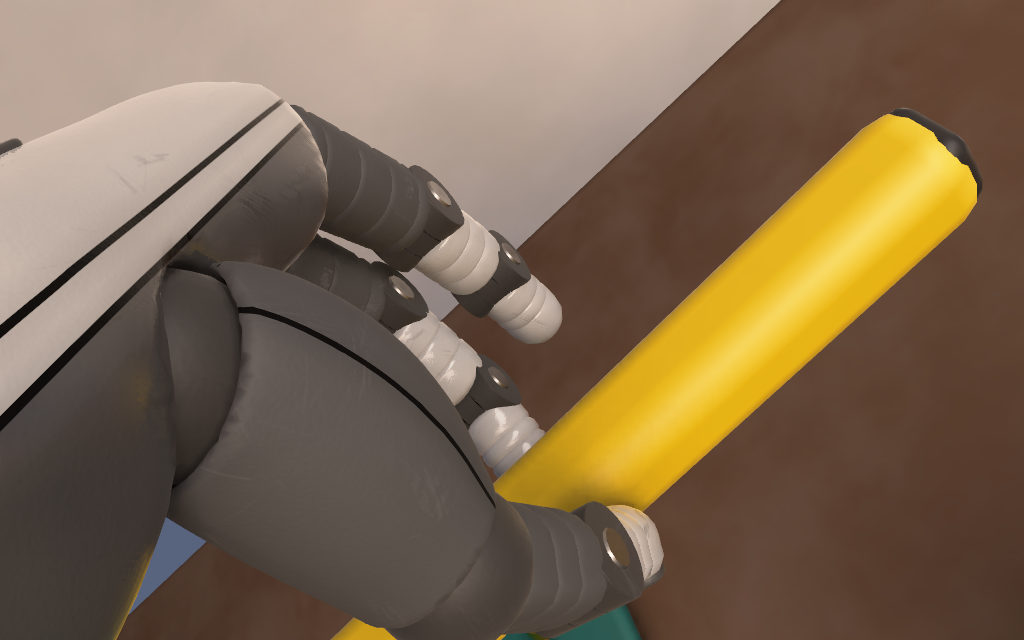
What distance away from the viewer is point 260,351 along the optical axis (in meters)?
0.083

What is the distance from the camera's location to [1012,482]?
265 mm

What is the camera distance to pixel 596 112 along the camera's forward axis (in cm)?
135.6

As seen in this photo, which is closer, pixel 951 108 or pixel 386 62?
pixel 951 108

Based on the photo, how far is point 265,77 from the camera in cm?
114.2

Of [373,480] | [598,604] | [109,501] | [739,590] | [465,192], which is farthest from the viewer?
[465,192]

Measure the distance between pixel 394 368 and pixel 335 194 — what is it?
5.9cm

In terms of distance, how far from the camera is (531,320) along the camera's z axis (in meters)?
0.195

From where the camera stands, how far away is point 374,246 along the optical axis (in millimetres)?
164

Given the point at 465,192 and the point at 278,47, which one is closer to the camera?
the point at 278,47

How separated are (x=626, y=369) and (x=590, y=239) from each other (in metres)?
0.264

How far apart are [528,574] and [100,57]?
113.2 cm

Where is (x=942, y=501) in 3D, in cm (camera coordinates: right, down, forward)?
(13.8, 5.8, 27.5)

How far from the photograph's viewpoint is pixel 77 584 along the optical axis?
6.5cm

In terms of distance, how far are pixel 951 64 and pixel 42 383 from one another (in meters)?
0.354

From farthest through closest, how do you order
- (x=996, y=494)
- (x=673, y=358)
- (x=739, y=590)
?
1. (x=739, y=590)
2. (x=996, y=494)
3. (x=673, y=358)

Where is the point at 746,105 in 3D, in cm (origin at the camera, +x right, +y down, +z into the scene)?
(10.7, -9.8, 39.1)

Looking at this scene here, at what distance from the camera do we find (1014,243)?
291 millimetres

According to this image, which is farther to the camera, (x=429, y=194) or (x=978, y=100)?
(x=978, y=100)

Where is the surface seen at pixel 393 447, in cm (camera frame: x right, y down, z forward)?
(-1.3, 1.4, 9.1)

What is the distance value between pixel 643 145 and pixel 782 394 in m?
0.156

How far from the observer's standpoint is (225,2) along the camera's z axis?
106.0 cm
